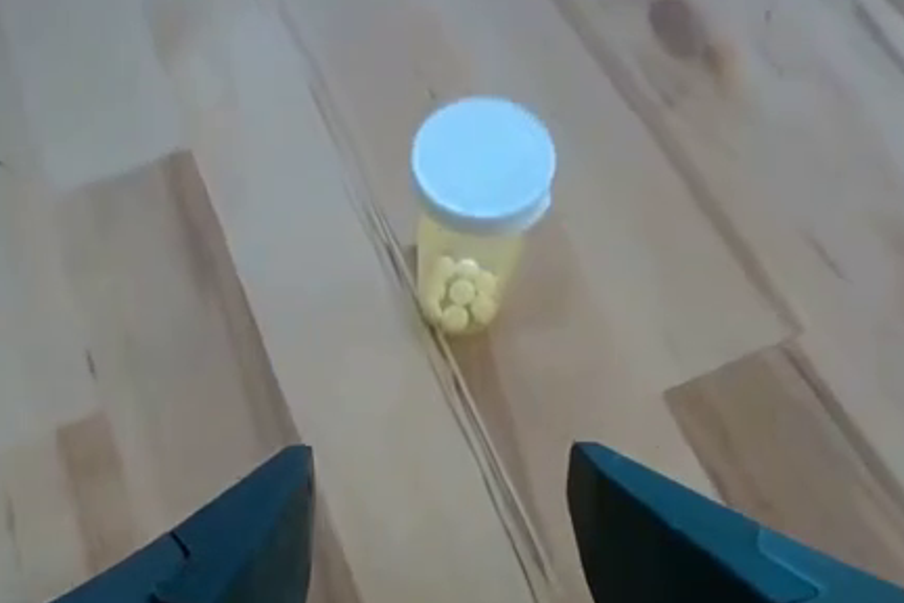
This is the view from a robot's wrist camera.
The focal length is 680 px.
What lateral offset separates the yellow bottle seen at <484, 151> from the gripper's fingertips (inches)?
right 0.3 inches
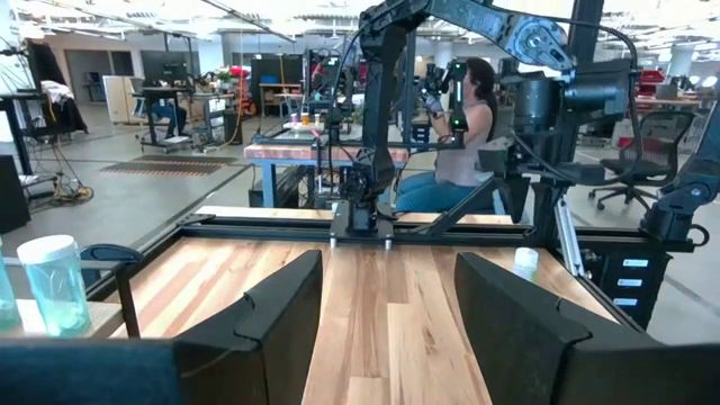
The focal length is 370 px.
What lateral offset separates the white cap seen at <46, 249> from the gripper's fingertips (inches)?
left 7.9 inches
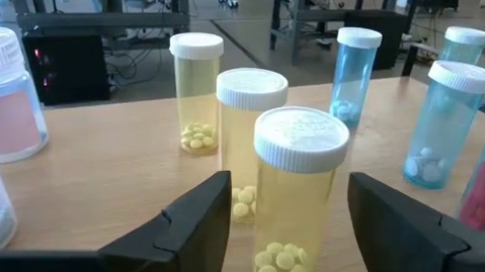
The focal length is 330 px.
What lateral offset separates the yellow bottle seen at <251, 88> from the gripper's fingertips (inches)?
left 0.6 inches
